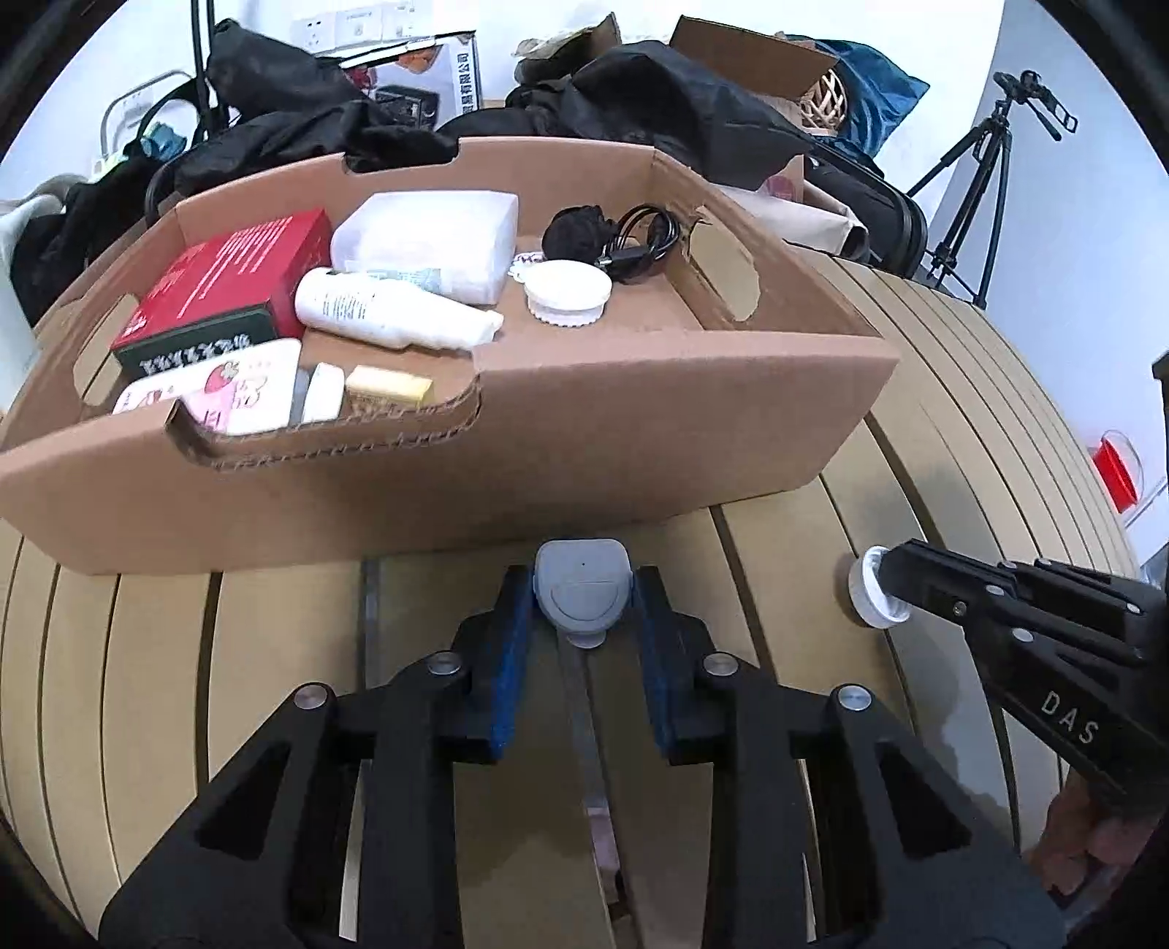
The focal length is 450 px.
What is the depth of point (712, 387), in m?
0.099
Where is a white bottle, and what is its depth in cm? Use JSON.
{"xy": [388, 311], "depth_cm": 16.3}
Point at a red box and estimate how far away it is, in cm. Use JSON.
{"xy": [234, 285], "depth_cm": 14.4}
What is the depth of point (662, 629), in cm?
9.1
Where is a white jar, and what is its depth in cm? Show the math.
Location: (568, 290)
Opposite edges: (526, 293), (611, 293)
Apparent span = 611 - 526 = 85 px
True span ~ 3.9 cm
Depth = focal length * true span / apparent span = 450 * 3.9 / 85 = 20.6 cm
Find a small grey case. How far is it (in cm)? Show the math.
Location: (583, 593)
Opposite edges: (583, 539), (583, 649)
Apparent span = 649 - 539 = 110 px
True span ~ 3.1 cm
Depth = focal length * true span / apparent span = 450 * 3.1 / 110 = 12.7 cm
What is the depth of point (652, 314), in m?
0.215
